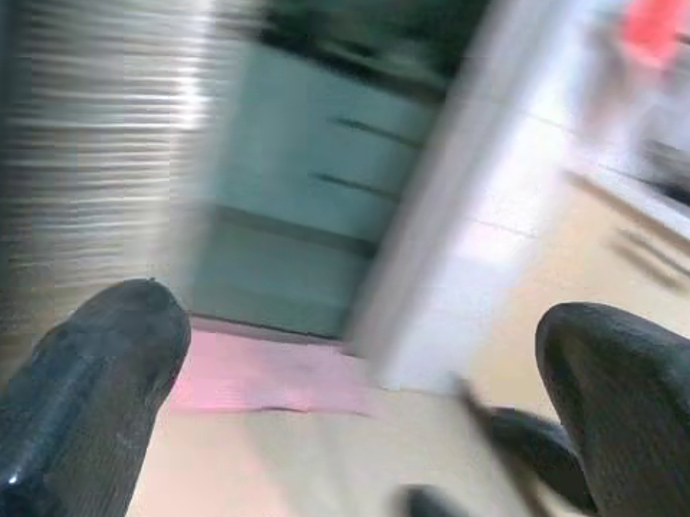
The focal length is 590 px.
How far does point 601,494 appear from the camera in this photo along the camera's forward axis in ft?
0.273

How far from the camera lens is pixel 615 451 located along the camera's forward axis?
7.9 cm

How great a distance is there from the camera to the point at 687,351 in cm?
7.5

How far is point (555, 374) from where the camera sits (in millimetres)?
97

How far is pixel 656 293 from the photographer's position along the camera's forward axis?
1091mm

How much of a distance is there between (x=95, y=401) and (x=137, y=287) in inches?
1.23

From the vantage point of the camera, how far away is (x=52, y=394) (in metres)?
0.061

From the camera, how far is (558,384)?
9.6 cm

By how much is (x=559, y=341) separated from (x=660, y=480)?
2.8 centimetres

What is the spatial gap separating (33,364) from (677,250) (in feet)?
3.895

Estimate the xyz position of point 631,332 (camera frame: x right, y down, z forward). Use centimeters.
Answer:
(3.9, 1.0, 8.1)

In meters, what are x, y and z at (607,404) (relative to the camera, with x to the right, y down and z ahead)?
(0.036, 0.020, 0.082)

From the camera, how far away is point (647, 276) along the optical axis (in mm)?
1106

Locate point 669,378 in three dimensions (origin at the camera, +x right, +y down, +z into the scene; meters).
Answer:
(0.038, 0.014, 0.071)

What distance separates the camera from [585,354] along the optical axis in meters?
0.087
